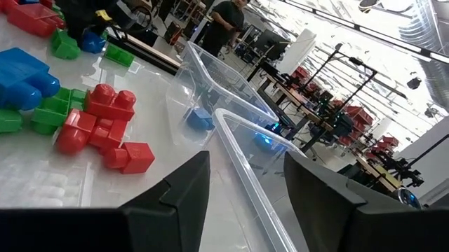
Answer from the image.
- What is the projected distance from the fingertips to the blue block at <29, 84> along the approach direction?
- 0.148 m.
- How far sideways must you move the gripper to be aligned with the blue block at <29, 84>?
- 0.222 m left.
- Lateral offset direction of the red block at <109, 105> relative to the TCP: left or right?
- Left.
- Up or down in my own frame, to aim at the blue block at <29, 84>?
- Up.
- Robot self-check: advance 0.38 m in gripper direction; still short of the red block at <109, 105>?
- No.
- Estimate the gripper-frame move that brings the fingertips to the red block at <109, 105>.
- 0.174 m left, 0.031 m down and 0.220 m forward.
